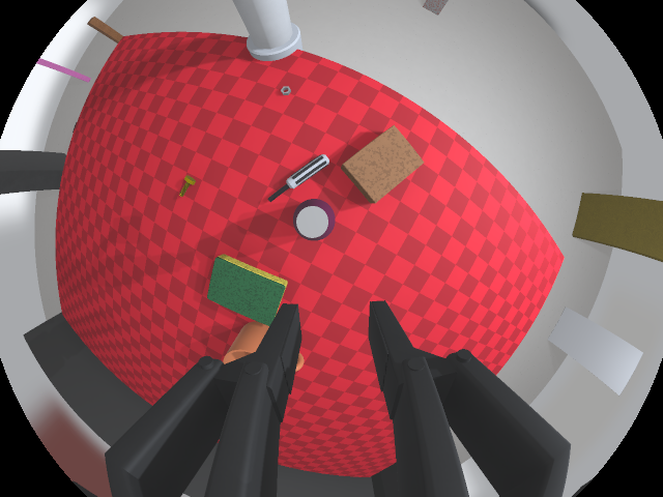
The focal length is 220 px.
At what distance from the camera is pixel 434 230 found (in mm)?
309

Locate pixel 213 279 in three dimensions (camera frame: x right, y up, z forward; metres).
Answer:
(-0.174, -0.045, 0.287)

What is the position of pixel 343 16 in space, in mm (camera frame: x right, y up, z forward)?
(86, 1675, 912)

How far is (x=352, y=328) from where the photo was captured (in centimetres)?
33.7

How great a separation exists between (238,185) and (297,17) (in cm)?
169.4

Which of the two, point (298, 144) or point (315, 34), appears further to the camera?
point (315, 34)

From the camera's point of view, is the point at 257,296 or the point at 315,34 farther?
the point at 315,34

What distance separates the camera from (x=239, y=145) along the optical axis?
27.5 cm

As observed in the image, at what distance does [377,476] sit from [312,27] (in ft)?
11.19

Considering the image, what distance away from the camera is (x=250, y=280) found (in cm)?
28.8

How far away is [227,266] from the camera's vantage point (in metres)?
0.28

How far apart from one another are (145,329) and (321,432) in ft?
1.57

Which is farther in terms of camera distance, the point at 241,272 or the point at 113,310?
the point at 113,310

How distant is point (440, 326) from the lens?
344 millimetres

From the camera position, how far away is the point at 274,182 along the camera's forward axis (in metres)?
0.29

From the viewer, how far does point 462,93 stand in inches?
41.50

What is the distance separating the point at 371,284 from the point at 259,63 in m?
0.40
